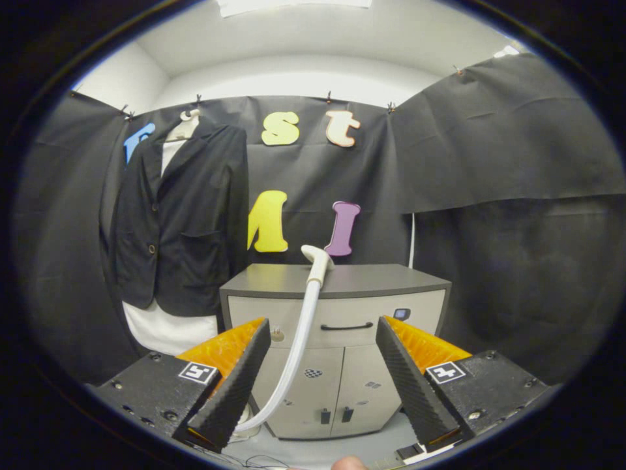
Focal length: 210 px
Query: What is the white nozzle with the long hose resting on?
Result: The white nozzle is resting on the top of the cabinet.
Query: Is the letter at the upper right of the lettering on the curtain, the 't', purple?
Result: No, the 't' is a pale color with an orange-toned edge.
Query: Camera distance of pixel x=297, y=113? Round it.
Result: 37 in
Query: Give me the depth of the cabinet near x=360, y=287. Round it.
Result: 18 in
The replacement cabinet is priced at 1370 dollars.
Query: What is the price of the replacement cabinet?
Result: The replacement cabinet is priced at 1370 dollars.
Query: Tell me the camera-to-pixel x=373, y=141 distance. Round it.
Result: 39 in
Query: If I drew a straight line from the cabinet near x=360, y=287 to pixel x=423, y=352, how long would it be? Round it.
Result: 15 in
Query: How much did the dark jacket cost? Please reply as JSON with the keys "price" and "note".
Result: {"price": null, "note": "The photo can't show what the jacket cost."}
